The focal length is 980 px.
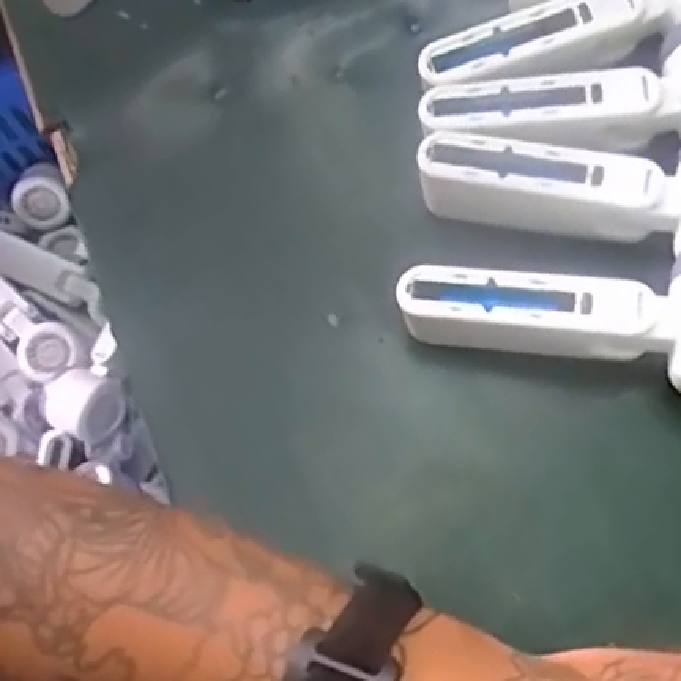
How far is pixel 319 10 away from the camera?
0.48 meters

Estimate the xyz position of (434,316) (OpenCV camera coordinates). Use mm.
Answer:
(38, -10, 392)

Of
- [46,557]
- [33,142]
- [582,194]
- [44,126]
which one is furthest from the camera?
[33,142]

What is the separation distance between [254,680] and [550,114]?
0.25 metres

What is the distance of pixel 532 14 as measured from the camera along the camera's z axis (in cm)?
42.0

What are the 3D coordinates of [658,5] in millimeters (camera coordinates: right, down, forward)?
(140, -148, 420)

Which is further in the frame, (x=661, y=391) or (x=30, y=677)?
(x=661, y=391)

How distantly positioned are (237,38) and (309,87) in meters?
0.04

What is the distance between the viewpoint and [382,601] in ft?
1.11

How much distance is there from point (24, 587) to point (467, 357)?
0.656 ft

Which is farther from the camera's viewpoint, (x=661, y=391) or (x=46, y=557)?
(x=661, y=391)

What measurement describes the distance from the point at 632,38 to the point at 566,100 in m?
0.05

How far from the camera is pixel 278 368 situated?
0.54 metres

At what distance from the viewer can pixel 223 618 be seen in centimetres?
32.9

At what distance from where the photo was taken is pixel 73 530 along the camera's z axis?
346 millimetres

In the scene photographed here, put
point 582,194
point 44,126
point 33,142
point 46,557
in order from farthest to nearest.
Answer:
point 33,142 > point 44,126 > point 582,194 > point 46,557

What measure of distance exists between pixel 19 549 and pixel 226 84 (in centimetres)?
24.1

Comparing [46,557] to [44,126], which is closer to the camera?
[46,557]

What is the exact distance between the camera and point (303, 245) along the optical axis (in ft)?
1.66

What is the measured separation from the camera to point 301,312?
51.9 cm

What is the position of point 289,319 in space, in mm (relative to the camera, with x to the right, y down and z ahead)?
(-27, -12, 525)

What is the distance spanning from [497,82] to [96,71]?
19.6 cm

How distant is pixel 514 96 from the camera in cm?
41.4
